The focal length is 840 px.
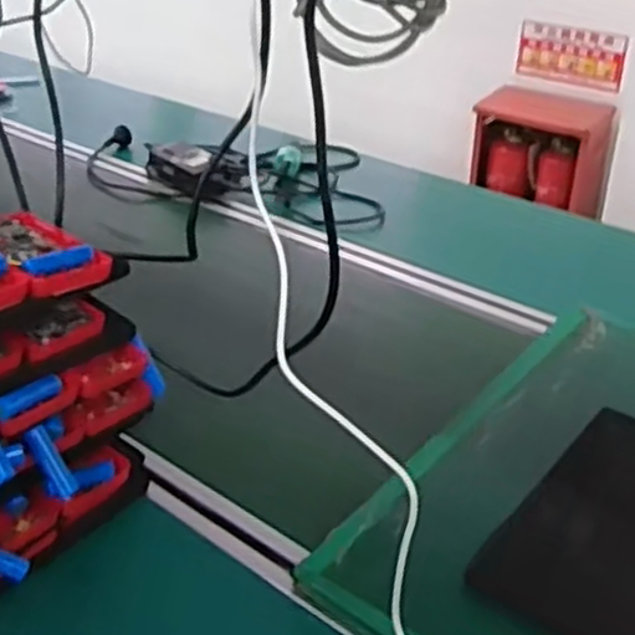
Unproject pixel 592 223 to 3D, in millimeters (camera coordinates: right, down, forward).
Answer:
(705, -252, 2172)

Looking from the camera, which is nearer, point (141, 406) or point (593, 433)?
point (141, 406)

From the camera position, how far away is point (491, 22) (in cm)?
231.5

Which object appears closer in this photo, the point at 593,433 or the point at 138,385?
the point at 138,385

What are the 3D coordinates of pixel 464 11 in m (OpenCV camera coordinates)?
(0.411, -0.860, 2.289)

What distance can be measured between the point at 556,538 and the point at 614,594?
5.1 centimetres

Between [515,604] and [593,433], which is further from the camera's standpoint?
[593,433]

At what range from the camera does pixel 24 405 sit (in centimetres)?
53.9

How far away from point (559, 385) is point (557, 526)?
203 millimetres

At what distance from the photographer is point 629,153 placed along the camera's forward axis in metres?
2.029

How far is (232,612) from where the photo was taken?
64.6cm

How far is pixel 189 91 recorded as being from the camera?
1.412 meters

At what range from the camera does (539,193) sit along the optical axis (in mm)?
2401

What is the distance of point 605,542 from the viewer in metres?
0.625

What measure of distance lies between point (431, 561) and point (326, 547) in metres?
0.075

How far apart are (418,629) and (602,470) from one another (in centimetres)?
19.6

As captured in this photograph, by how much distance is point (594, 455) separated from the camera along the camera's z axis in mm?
694

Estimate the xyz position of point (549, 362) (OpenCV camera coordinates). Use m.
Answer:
(0.230, 0.040, 0.851)

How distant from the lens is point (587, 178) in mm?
2260

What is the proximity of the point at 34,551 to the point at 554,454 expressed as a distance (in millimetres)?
417

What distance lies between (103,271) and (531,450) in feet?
1.265
